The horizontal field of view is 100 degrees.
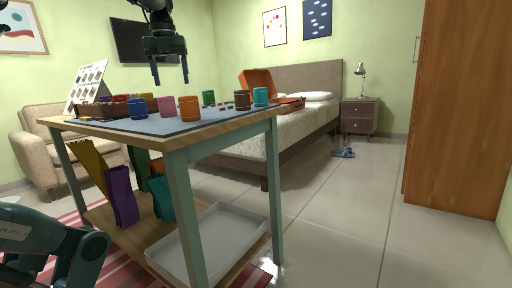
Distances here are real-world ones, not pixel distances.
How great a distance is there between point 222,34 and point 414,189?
3.983m

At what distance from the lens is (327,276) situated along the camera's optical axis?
39.95 inches

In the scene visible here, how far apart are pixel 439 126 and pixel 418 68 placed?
37.0 centimetres

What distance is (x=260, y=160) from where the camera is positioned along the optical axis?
169.5cm

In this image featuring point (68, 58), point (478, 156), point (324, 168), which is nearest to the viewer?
point (478, 156)

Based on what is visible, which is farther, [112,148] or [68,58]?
[68,58]

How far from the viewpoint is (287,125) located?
1891mm

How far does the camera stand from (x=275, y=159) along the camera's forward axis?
0.928m

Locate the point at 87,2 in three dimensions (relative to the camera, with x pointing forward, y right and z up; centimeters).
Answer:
(262.4, -205.3, 172.4)

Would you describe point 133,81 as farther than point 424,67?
Yes

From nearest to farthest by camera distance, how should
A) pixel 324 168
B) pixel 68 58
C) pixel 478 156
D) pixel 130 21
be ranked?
pixel 478 156, pixel 324 168, pixel 68 58, pixel 130 21

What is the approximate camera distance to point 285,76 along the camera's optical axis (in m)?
3.551

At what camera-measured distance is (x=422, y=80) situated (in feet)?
4.201

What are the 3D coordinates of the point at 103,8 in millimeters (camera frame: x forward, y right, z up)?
(2760, -1954, 1737)

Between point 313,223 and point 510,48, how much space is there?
1.354 m

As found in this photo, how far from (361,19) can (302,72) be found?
993mm

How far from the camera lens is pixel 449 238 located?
1.179 m

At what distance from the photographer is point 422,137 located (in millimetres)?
1357

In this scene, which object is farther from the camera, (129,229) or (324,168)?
(324,168)

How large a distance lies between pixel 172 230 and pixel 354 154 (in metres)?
2.107

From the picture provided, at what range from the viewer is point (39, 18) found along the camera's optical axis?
2312 millimetres

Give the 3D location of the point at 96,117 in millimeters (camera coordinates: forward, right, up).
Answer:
(803, -595, 99)

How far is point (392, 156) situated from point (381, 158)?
14.1 centimetres
